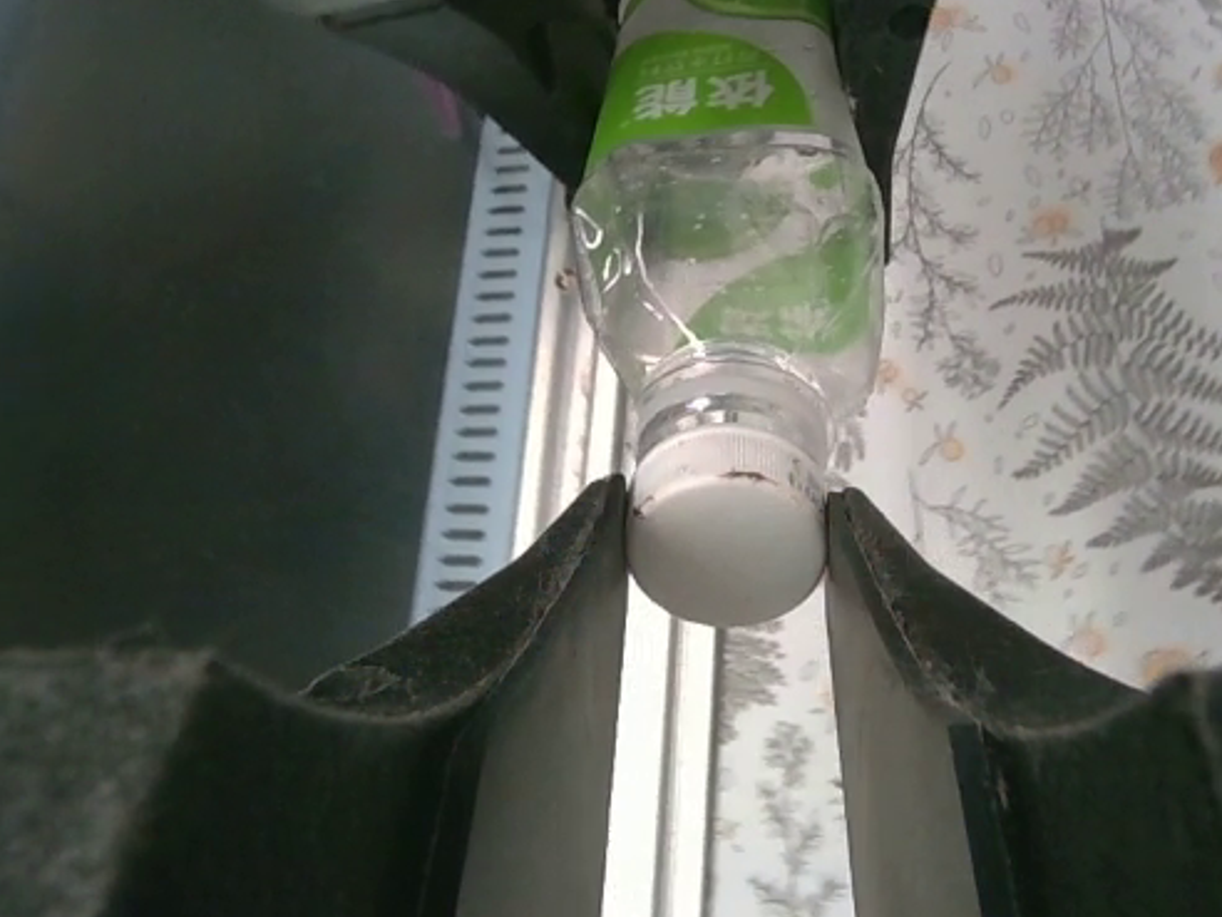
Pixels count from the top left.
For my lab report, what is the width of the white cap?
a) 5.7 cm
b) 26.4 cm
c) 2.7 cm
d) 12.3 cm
c
